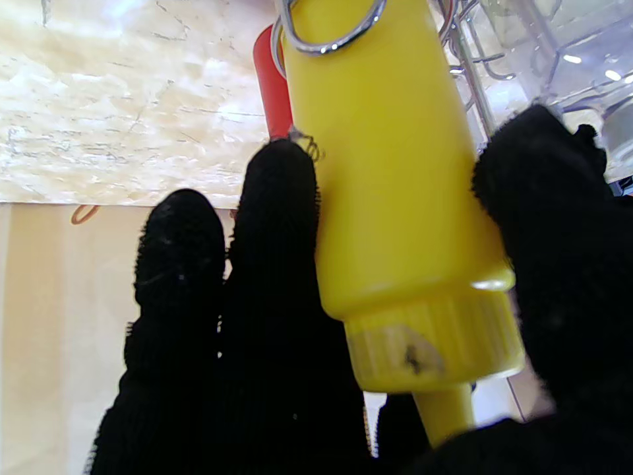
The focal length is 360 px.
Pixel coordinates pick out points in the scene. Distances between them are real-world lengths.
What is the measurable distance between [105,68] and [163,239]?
168mm

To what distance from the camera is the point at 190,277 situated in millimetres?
90

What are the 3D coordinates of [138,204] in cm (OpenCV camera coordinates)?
(-18.8, -3.5, 39.1)

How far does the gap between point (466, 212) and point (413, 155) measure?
0.019 meters

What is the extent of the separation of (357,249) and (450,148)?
0.035 metres

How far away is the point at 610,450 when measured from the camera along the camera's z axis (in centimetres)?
4.3

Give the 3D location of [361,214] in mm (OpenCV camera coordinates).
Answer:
(11, -6, 89)

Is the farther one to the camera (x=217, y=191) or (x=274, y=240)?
(x=217, y=191)

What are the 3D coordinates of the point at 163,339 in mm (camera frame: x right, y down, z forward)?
(-37, 25, 89)

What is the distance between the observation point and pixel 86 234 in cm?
35.7

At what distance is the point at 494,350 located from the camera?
7.6 cm

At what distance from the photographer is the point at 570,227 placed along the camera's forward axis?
59mm

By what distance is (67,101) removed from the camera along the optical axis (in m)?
0.224

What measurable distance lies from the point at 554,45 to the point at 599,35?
12 mm

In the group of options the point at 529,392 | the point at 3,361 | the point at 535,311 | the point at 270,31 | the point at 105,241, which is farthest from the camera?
the point at 529,392

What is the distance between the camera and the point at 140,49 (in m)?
0.195

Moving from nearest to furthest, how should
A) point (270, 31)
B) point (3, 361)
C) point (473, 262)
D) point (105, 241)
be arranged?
point (473, 262), point (270, 31), point (3, 361), point (105, 241)

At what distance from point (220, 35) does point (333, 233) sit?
16.0cm

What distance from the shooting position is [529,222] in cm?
6.3

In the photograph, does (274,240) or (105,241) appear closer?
(274,240)

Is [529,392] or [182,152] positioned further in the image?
[529,392]

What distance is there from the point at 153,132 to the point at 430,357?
0.867 feet

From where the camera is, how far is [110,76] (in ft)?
0.692
